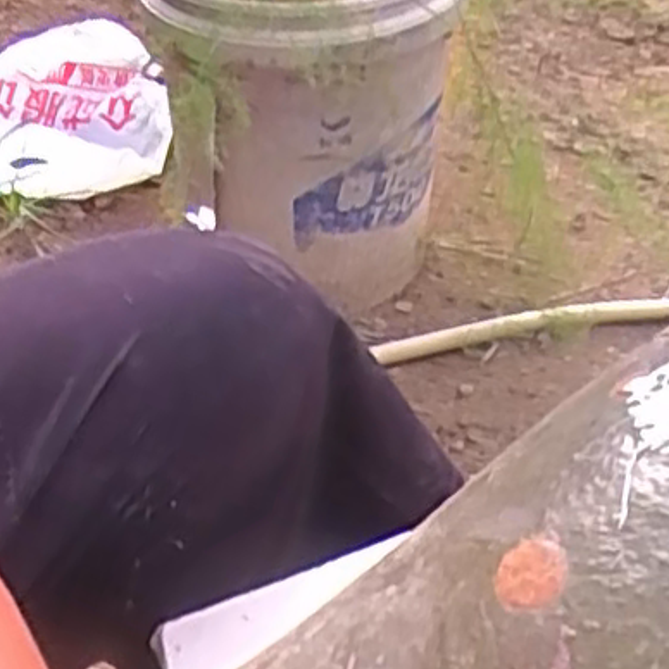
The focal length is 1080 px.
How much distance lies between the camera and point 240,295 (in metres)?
0.424

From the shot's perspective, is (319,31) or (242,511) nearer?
(242,511)

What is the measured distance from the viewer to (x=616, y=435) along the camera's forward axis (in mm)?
245

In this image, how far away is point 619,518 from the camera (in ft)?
0.755

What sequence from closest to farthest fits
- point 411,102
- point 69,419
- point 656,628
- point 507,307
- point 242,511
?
point 656,628 → point 69,419 → point 242,511 → point 411,102 → point 507,307

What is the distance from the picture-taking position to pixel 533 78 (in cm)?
150.7

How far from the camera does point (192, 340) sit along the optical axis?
409mm

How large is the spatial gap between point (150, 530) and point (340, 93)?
0.576 m

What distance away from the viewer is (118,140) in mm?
1319

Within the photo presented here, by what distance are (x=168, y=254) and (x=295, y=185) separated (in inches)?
23.23

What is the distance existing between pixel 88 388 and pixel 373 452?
0.195 metres

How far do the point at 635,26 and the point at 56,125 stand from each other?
32.74 inches

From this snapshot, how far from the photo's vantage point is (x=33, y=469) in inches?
15.27

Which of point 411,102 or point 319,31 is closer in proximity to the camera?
point 319,31

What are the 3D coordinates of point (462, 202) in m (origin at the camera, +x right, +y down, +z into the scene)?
(0.152, -0.157, 1.295)

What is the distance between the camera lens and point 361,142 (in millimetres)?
980

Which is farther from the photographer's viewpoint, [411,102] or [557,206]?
[557,206]

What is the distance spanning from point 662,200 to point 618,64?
0.341m

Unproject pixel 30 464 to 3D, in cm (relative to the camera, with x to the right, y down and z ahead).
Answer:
(-11.1, 4.8, 38.8)

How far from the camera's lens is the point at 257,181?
1.033 metres

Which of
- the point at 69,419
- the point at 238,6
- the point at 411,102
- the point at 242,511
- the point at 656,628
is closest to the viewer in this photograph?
the point at 656,628

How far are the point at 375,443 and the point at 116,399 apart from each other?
0.600 feet

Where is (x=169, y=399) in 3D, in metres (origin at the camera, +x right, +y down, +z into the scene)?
(-0.062, 0.024, 0.402)
